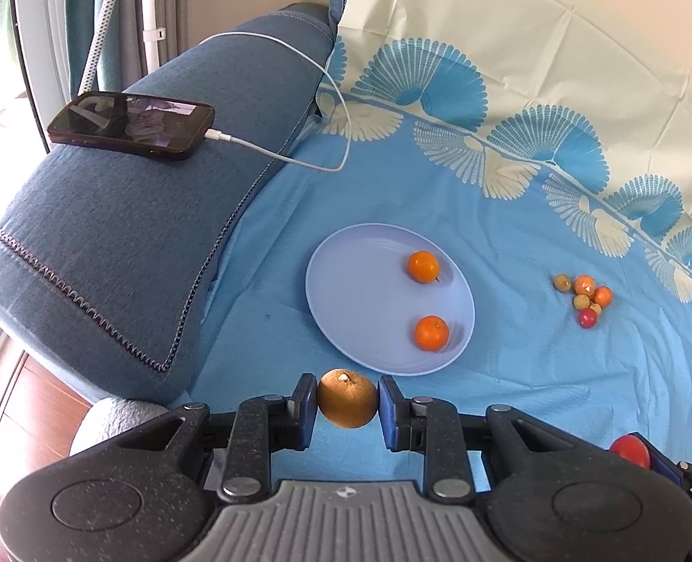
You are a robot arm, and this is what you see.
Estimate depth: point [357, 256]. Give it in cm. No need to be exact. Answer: 41
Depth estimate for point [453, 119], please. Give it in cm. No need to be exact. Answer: 60
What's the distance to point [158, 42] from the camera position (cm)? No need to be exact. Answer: 54
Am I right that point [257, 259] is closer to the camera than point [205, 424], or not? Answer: No
